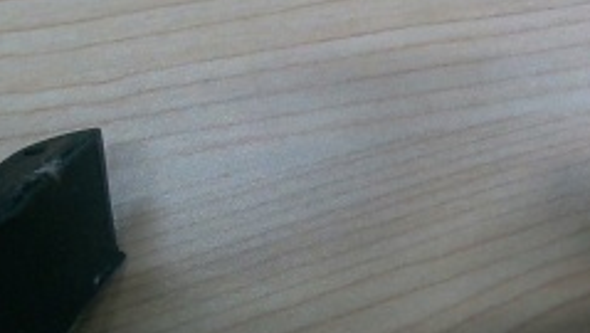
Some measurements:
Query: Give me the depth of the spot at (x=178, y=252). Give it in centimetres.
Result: 11.7 cm
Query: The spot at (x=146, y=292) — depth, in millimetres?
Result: 114 mm
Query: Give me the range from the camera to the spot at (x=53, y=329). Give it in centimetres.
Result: 7.9 cm
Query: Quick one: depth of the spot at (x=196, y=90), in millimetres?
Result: 129 mm
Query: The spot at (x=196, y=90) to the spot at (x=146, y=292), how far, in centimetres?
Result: 4.7 cm
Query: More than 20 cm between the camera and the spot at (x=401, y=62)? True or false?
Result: false
